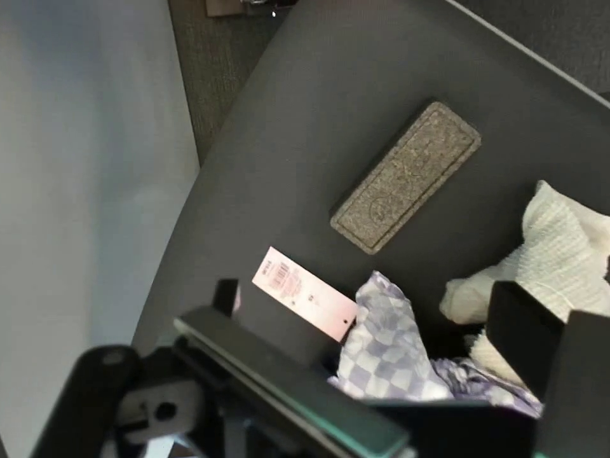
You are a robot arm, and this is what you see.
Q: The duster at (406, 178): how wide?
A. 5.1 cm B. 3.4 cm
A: A
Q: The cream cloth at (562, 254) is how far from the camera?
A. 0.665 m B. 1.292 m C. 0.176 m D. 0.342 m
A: D
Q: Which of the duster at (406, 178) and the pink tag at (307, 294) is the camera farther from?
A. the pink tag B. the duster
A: A
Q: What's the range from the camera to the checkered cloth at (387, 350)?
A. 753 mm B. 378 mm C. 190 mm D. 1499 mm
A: B
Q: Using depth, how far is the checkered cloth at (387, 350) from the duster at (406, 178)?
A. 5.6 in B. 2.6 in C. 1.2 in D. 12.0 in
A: A
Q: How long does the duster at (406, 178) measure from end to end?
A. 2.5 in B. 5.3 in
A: B
